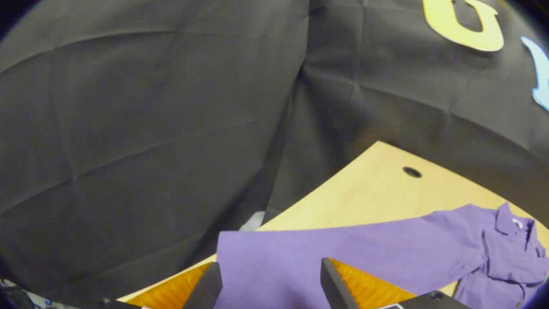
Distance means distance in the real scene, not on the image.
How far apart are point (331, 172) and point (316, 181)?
11.3 centimetres

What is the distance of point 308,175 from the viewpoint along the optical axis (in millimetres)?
1064

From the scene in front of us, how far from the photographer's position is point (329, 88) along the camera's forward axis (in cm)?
86.5

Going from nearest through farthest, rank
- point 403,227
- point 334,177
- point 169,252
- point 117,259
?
point 403,227 < point 334,177 < point 117,259 < point 169,252

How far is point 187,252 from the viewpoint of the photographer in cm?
79.2

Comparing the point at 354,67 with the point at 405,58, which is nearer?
the point at 405,58

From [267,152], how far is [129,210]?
2.213 ft

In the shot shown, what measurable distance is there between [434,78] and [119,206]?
45.98 inches

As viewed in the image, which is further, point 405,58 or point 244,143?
point 244,143

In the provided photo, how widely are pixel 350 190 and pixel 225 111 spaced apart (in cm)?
56.0

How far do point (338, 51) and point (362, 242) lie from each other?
85.0 cm

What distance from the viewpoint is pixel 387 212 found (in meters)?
0.32

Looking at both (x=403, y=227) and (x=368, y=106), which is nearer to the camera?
(x=403, y=227)

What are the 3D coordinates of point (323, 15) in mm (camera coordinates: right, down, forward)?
(231, -753, 770)

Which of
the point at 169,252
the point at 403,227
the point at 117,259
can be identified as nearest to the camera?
the point at 403,227

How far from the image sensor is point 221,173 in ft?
2.70

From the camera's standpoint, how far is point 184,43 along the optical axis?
22.01 inches

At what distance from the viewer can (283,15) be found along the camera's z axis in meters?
0.75

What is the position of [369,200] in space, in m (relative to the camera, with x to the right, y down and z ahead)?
(0.174, 0.092, 0.347)

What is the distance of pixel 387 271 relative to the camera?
20.0 cm

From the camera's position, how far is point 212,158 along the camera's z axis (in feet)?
2.53

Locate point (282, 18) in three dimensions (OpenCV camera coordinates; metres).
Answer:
(0.039, -0.693, 0.751)

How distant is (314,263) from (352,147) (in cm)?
70.7
